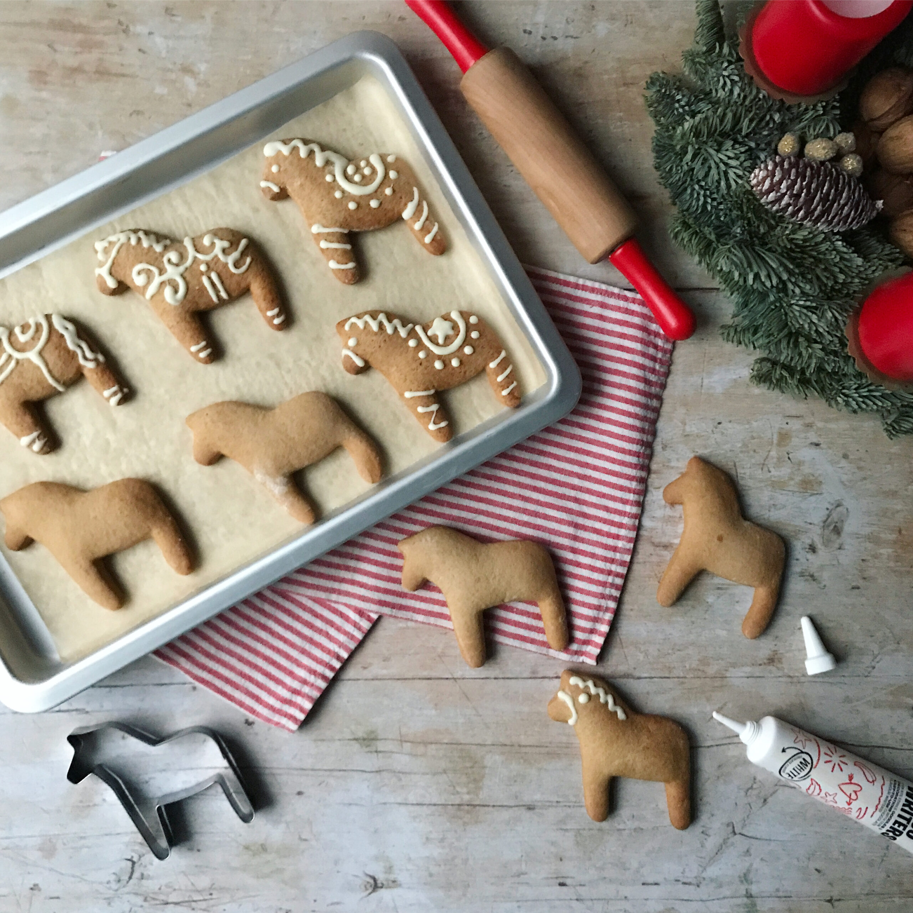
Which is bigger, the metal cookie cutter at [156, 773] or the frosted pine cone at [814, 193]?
the metal cookie cutter
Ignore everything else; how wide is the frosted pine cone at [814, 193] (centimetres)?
around 2.6cm
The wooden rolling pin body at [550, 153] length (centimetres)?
around 10.7cm
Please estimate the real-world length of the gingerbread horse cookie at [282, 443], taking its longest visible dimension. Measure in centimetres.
around 8.6cm
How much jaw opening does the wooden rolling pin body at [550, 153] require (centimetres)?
around 3.1cm
